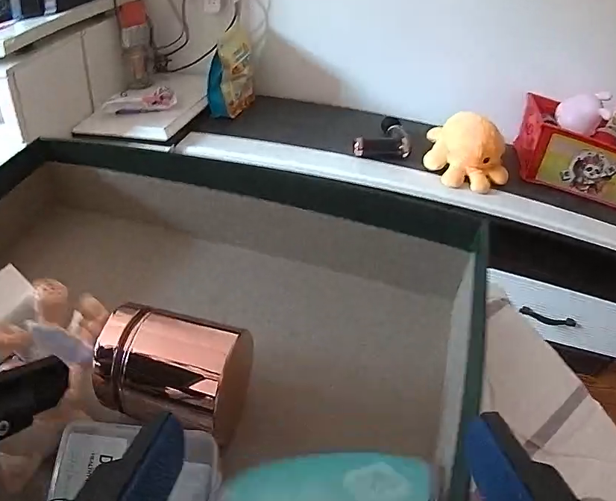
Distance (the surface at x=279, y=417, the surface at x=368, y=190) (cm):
11
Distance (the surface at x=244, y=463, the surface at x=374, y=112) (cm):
115
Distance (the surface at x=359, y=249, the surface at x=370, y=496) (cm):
13
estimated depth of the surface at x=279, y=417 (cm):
18
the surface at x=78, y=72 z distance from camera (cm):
100
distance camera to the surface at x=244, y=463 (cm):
17
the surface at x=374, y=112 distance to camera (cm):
120
